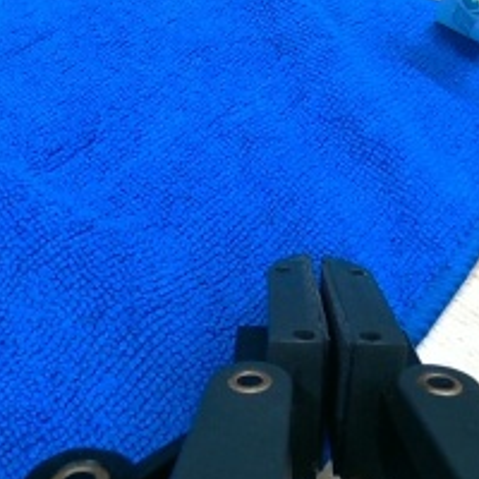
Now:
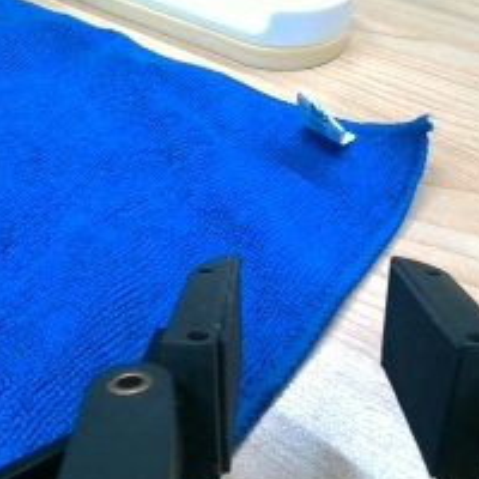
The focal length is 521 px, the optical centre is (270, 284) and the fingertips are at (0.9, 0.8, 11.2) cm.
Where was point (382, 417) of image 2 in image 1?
out of view
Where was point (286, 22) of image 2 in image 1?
out of view
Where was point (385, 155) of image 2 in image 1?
out of view
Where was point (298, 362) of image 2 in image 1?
[443, 306]
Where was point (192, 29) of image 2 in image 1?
out of view
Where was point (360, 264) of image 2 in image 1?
out of view
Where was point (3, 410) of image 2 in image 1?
[107, 333]
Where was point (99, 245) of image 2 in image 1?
[204, 158]
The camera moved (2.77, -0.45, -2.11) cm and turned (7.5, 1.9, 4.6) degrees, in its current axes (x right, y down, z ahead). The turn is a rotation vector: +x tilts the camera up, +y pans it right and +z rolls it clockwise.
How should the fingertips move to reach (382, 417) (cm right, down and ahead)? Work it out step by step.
Match in image 1: out of view, so can't triangulate
Depth by eye ≈ 13.2 cm
Right of the camera = (x - centre x) * depth / focal length = (382 - 270) * 13.2 / 521 = 2.8 cm
Down from the camera = (y - centre y) * depth / focal length = (417 - 284) * 13.2 / 521 = 3.4 cm
From the fingertips = (right, down, depth) - fingertips = (2.8, 3.4, 13.2) - (0.9, 0.8, 11.2) = (1.9, 2.6, 2.0) cm
Would the fingertips close on that exact spot? no
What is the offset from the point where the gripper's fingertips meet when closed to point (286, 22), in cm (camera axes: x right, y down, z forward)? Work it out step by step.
Match in image 1: out of view, so can't triangulate
Depth by eye ≈ 21.7 cm
Right of the camera = (x - centre x) * depth / focal length = (286 - 270) * 21.7 / 521 = 0.7 cm
Down from the camera = (y - centre y) * depth / focal length = (22 - 284) * 21.7 / 521 = -10.9 cm
From the fingertips = (right, down, depth) - fingertips = (0.7, -10.9, 21.7) - (0.9, 0.8, 11.2) = (-0.2, -11.7, 10.5) cm
Would the fingertips close on that exact spot? no
